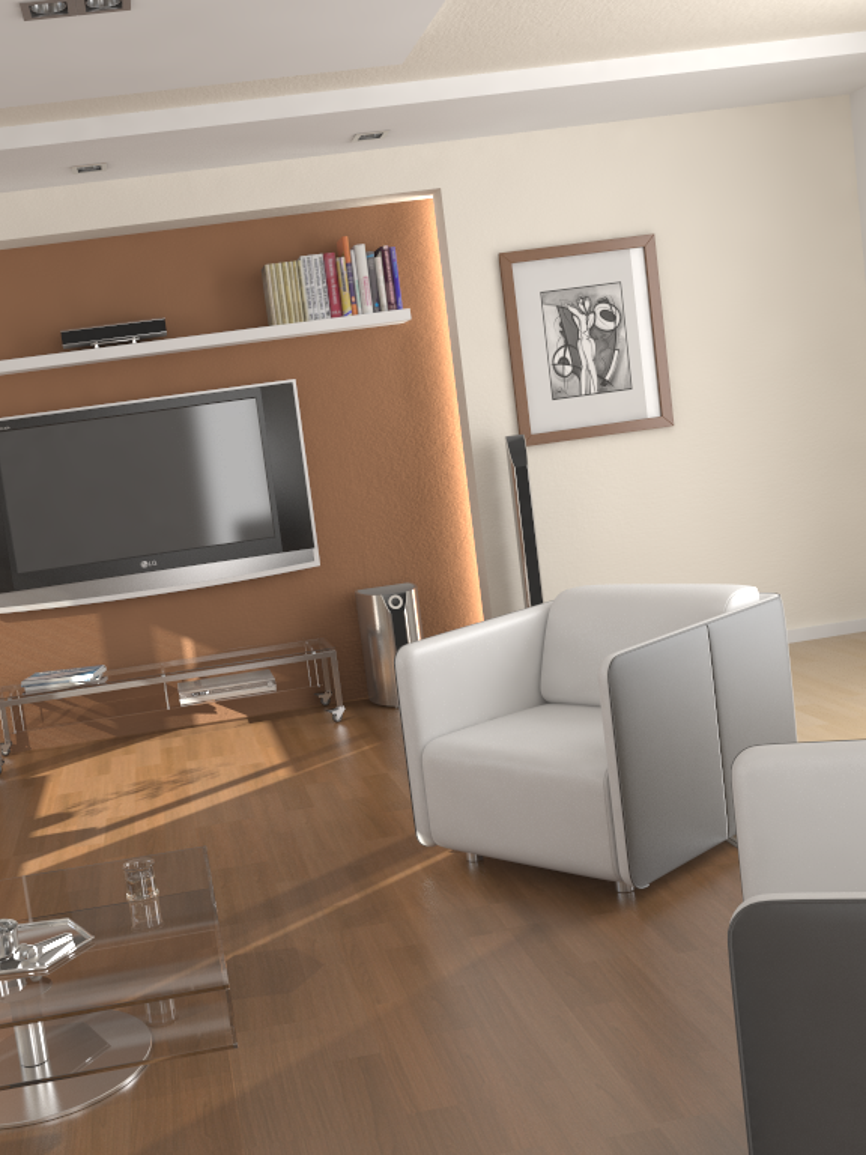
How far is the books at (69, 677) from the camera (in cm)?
603.5
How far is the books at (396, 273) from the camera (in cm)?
618.8
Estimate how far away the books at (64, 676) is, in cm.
603.4
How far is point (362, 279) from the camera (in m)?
6.142
